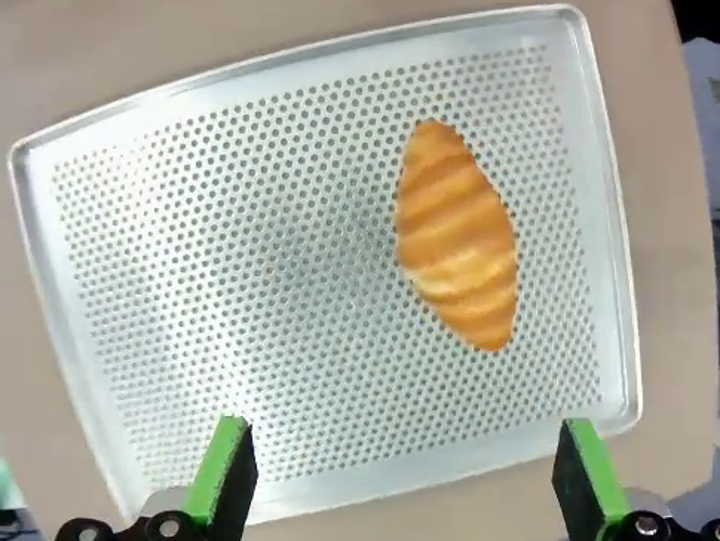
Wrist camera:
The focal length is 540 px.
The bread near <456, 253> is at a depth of 0.30 metres.
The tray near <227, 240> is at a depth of 0.34 metres.
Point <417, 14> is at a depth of 0.32 metres.
